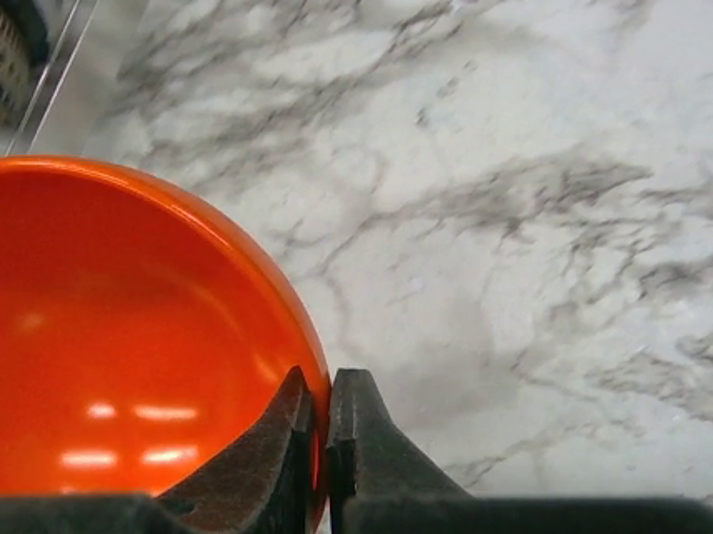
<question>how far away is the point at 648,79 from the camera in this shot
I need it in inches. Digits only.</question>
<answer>12.4</answer>
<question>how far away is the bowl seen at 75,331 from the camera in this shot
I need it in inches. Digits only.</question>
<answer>6.8</answer>
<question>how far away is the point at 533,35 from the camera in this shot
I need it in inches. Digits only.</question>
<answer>13.1</answer>
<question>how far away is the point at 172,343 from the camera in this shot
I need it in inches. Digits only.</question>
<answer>6.9</answer>
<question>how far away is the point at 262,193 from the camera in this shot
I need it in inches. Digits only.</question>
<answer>13.3</answer>
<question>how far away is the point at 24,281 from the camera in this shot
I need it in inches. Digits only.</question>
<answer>6.4</answer>
